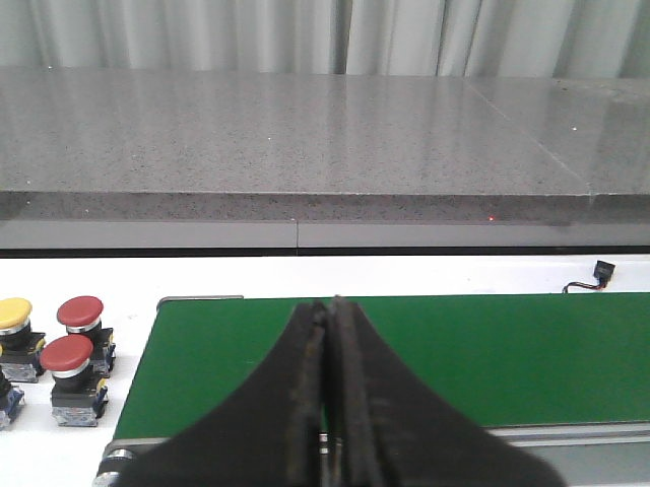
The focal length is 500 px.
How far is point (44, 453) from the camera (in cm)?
40.3
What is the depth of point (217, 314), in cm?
45.3
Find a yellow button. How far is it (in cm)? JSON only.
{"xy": [14, 308], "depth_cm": 44.3}
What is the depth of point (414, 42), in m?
1.146
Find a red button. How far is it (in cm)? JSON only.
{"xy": [82, 309], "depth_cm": 44.5}
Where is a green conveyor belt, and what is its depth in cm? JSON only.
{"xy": [538, 359], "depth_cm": 41.3}
